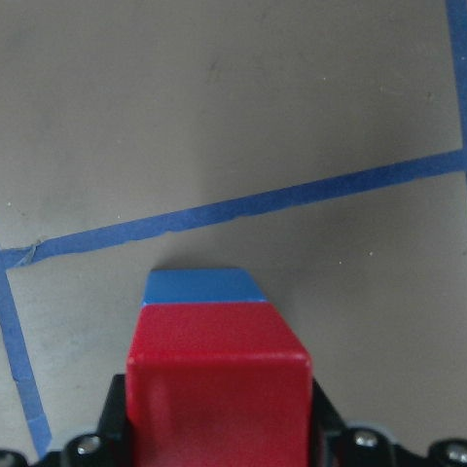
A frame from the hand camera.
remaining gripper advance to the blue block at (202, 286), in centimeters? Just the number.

3.4

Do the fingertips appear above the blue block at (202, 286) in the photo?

no

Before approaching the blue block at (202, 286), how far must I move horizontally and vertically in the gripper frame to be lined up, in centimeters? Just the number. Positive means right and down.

[-0.1, -3.2]

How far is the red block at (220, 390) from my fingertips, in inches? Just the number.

1.6

